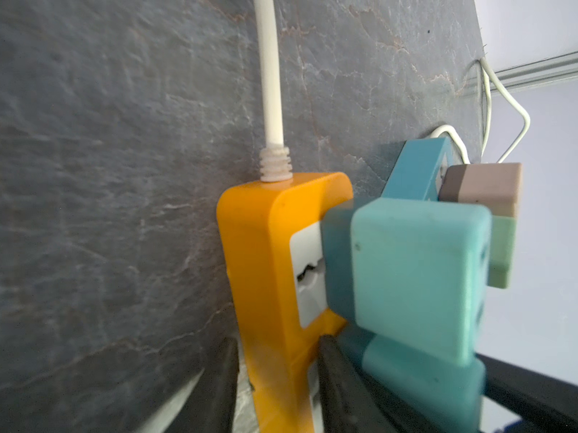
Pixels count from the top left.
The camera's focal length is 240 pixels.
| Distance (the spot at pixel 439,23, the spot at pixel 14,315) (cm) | 38 |
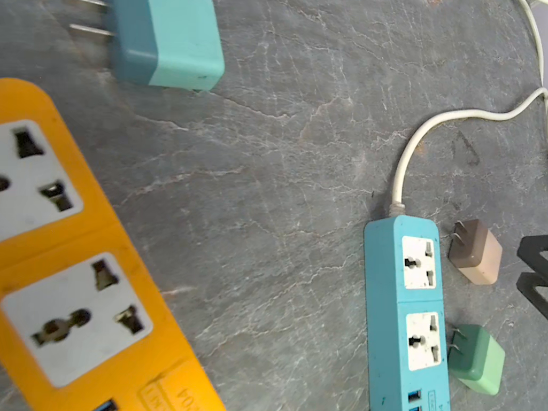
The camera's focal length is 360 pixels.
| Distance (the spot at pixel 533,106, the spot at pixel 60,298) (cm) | 55 |
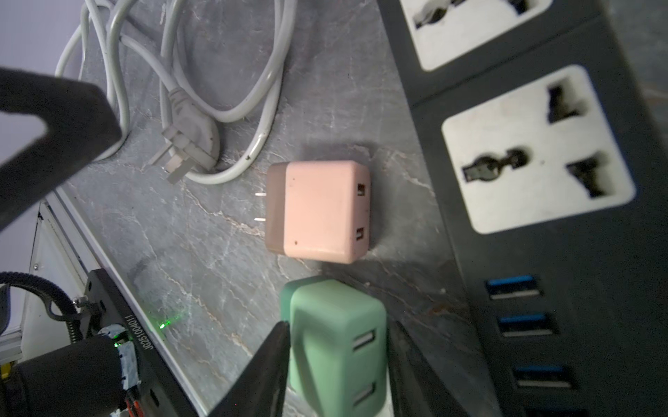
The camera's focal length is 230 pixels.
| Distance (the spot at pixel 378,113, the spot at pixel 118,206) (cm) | 28 |
